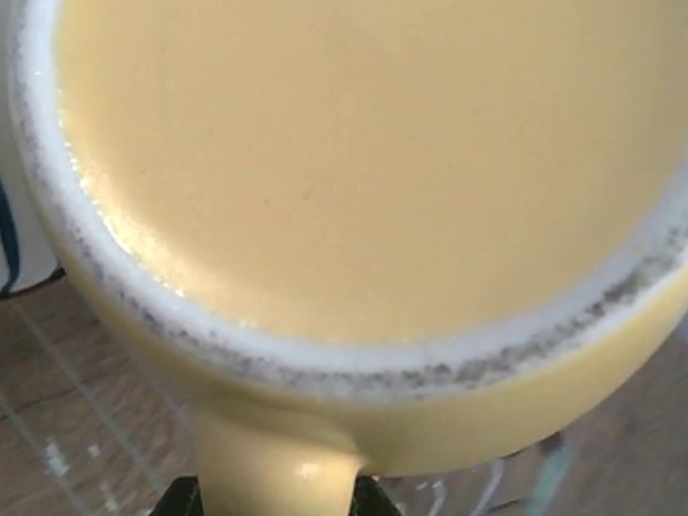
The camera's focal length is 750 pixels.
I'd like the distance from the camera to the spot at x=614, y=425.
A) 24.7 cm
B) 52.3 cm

B) 52.3 cm

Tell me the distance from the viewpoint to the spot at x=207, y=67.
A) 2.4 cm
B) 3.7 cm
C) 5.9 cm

C) 5.9 cm

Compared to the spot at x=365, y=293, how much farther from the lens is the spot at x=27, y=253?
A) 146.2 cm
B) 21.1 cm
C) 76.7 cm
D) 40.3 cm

B) 21.1 cm

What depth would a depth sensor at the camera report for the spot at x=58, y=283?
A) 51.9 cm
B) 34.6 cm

B) 34.6 cm

